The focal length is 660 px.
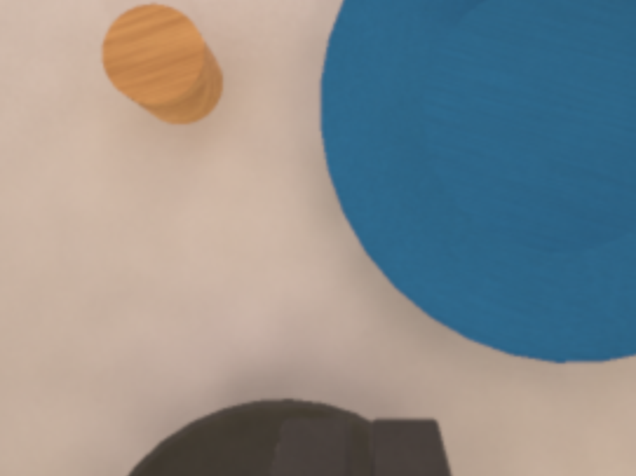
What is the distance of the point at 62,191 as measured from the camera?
306mm

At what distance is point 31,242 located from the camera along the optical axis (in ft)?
1.00

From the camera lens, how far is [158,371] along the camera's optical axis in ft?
1.00

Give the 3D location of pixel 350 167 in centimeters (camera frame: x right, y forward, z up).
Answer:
(1.5, 28.5, 3.1)

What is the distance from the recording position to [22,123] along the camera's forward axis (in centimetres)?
30.6

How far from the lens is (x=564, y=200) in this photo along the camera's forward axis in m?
0.30

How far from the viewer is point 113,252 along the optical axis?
306 mm

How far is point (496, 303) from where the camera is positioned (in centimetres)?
28.8

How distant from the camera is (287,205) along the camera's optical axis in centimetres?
30.4
